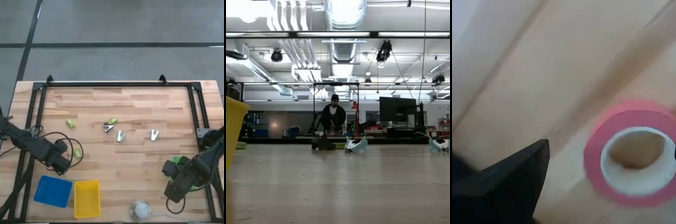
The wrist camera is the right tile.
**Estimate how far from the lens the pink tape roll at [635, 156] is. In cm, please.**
Maybe 13.8 centimeters.

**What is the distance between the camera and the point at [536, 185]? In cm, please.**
9.3 centimeters.

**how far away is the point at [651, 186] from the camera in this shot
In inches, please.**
Roughly 4.6 inches from the viewpoint.

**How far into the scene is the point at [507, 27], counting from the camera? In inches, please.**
About 5.4 inches.

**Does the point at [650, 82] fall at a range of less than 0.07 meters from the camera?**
No

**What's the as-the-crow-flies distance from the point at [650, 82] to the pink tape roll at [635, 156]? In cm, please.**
About 5.3 centimeters, straight-line.

